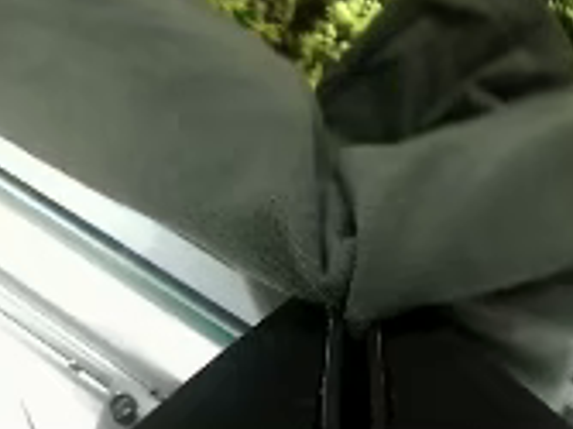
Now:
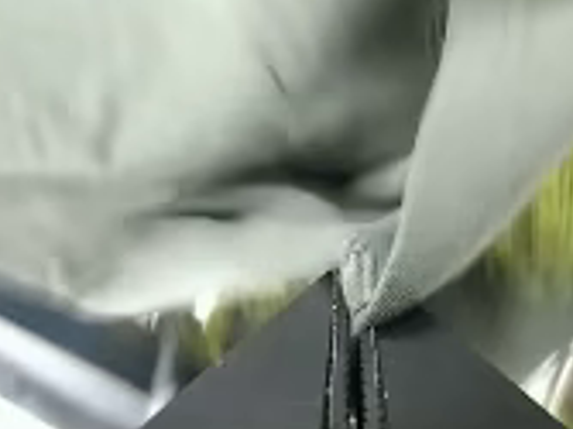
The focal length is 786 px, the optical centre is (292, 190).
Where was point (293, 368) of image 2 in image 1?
on the gripper
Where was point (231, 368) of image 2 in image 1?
on the gripper
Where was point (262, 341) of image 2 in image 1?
on the gripper
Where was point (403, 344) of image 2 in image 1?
on the gripper
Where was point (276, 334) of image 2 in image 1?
on the gripper
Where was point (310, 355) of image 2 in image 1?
on the gripper
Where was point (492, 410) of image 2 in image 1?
on the gripper
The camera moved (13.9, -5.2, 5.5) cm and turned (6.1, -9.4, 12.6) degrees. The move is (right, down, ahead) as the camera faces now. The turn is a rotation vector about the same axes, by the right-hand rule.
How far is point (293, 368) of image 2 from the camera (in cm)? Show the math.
Same point in image 1: it moves with the camera, so can't triangulate
Estimated depth ≈ 12.2 cm
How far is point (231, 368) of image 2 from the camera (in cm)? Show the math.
Same point in image 1: it moves with the camera, so can't triangulate
Estimated depth ≈ 12.2 cm
